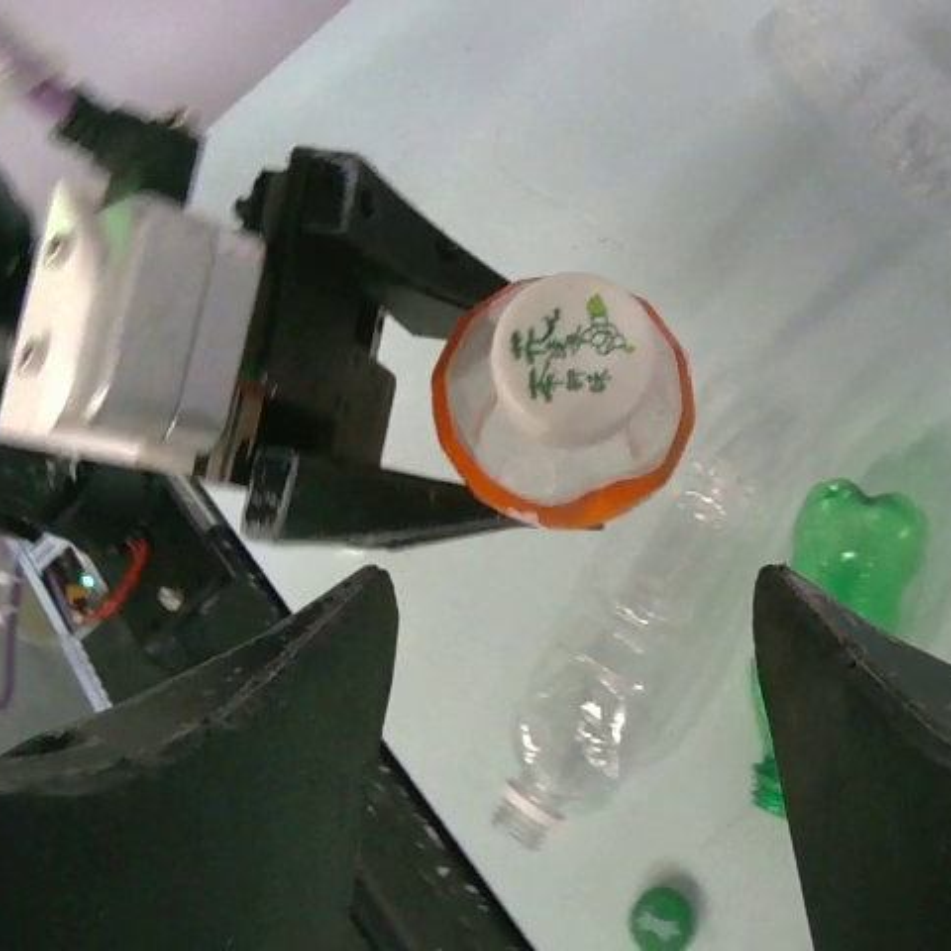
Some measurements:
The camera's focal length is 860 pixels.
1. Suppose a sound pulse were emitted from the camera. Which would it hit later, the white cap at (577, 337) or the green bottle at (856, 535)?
The green bottle.
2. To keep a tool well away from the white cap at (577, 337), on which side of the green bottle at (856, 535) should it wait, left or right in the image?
Right.
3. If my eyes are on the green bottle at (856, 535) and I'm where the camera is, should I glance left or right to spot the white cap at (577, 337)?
Left.
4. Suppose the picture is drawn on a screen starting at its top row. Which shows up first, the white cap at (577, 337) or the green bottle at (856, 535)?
The white cap.
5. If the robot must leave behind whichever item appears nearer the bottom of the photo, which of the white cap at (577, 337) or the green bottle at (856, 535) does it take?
The white cap.
